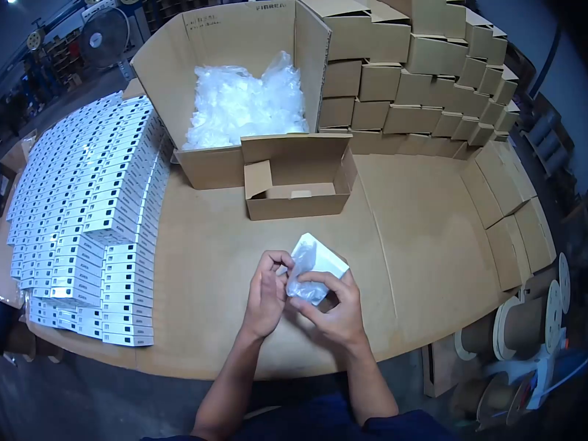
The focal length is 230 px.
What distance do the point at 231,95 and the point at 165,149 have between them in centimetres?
23.3

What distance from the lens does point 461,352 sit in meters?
0.98

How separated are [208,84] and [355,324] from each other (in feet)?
1.99

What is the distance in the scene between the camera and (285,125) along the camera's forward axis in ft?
1.56

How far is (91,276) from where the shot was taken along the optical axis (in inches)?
12.15

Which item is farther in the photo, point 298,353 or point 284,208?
point 284,208

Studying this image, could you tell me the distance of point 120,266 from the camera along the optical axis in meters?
0.36

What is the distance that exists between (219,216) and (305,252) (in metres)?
0.32

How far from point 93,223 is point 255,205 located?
0.35 meters

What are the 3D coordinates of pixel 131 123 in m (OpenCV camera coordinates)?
(-0.397, -0.247, 0.419)

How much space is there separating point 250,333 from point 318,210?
1.028 feet

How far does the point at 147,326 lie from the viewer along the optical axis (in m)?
0.37

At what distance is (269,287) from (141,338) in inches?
12.44

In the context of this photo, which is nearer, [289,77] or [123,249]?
[123,249]

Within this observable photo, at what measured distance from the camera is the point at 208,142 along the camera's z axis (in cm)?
44.3

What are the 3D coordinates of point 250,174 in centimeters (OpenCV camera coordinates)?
(-8.8, -9.5, 45.3)

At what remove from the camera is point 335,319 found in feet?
0.96

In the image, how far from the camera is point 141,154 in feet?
1.36

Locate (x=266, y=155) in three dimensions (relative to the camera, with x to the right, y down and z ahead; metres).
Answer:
(-0.054, -0.135, 0.452)

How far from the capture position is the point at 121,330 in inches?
11.87
